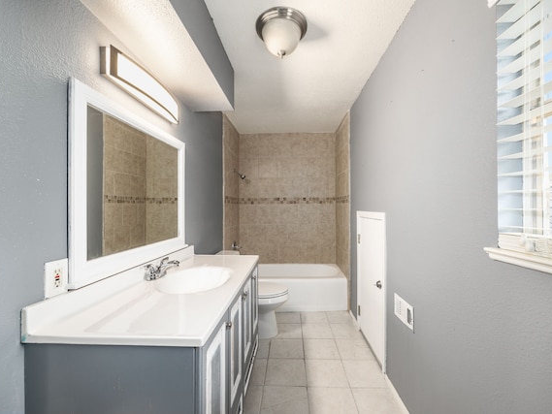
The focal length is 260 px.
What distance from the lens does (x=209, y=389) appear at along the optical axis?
886 millimetres

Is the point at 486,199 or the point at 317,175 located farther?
the point at 317,175

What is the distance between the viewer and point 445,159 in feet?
3.59

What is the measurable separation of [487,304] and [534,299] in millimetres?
184

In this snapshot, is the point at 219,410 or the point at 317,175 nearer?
the point at 219,410

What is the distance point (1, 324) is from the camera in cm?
77

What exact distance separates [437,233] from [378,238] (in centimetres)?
80

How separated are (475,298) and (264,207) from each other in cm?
315

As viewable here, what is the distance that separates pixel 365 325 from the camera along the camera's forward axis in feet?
7.67

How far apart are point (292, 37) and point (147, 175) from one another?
1182 millimetres

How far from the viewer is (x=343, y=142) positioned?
322 centimetres

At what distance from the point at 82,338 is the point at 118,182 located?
0.77 meters

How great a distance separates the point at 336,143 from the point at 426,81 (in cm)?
256

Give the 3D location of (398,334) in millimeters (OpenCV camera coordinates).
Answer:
(781, 815, 1602)

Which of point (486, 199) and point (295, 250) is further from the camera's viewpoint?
point (295, 250)

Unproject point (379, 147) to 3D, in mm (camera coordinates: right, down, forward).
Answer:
(789, -446, 1911)

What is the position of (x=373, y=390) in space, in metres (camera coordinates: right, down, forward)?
(0.67, 1.25, 1.73)

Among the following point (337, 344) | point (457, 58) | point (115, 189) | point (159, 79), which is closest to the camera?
point (457, 58)

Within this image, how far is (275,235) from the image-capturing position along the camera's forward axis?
390 centimetres

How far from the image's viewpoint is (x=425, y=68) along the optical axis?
4.10 feet

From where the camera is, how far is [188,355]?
0.80 m

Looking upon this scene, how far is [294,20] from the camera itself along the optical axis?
144cm

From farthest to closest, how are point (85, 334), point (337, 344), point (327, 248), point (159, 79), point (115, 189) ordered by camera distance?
point (327, 248)
point (337, 344)
point (159, 79)
point (115, 189)
point (85, 334)
